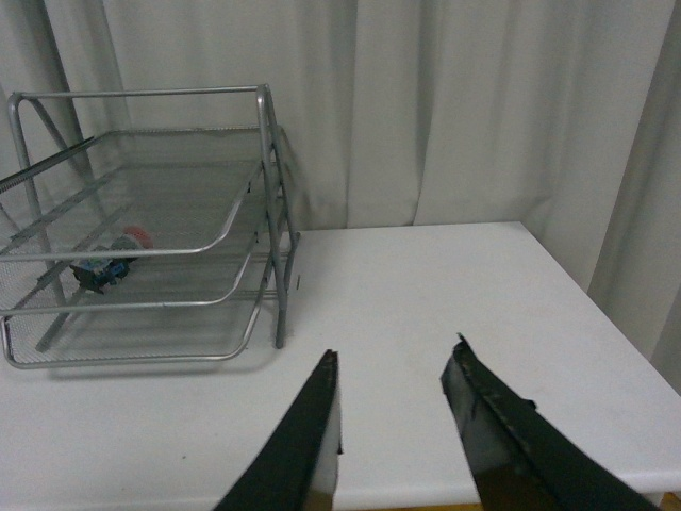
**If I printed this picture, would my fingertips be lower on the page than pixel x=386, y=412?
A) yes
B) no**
B

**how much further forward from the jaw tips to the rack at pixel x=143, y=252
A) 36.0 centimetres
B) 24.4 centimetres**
B

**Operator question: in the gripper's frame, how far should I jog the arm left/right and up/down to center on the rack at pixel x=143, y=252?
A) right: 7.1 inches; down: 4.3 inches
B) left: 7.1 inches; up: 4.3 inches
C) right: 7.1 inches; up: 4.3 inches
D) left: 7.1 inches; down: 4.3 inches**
D

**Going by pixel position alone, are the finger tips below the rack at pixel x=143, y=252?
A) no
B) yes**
B

